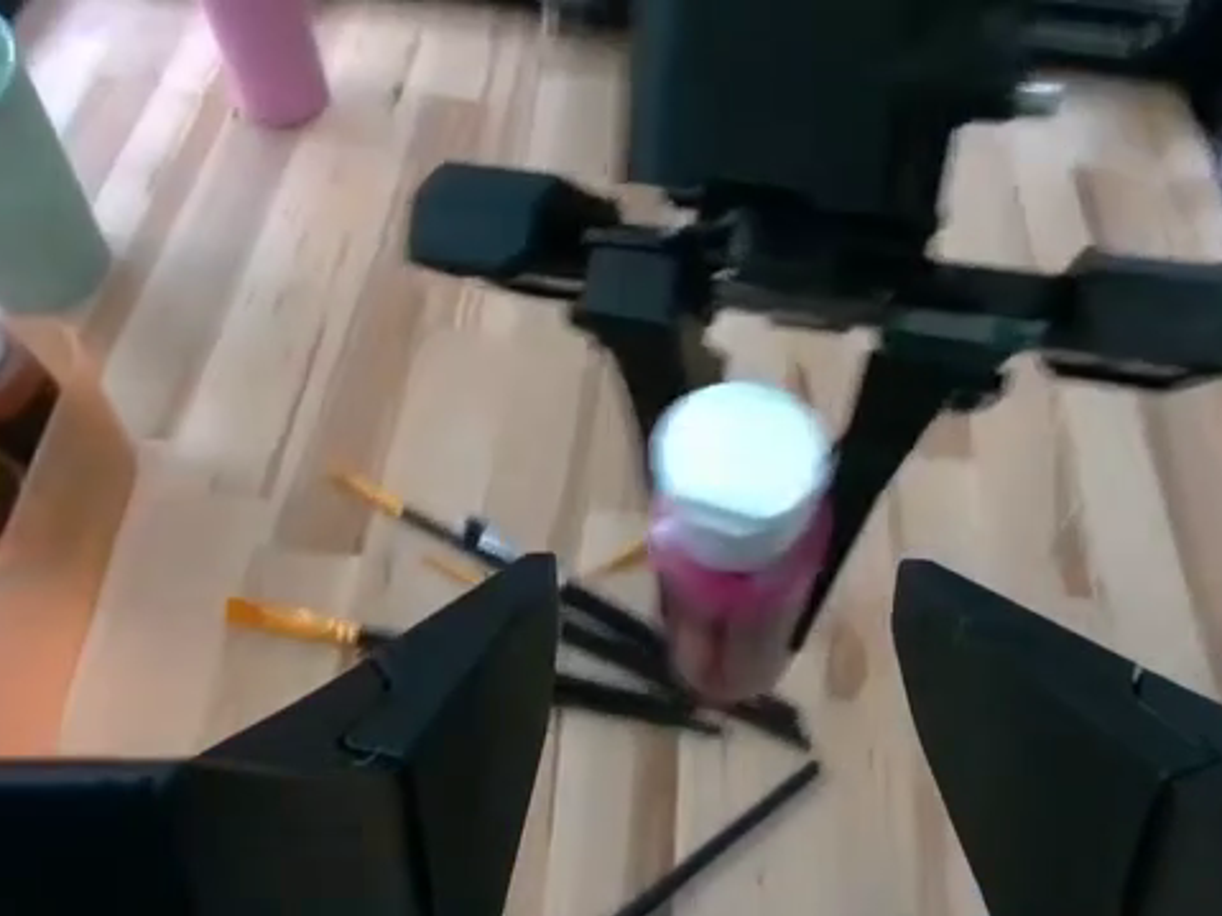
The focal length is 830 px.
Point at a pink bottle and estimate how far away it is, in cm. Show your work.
Location: (294, 62)
Endpoints: (225, 68), (318, 50)
Size in pixels = √((318 − 225)² + (68 − 50)²) = 95 px
Actual size ≈ 4.7 cm
Depth = focal length × actual size ÷ size in pixels = 830 × 4.7 ÷ 95 = 41.1 cm
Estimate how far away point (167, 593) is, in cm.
32.0
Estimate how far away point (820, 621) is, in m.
0.339
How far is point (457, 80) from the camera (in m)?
0.486
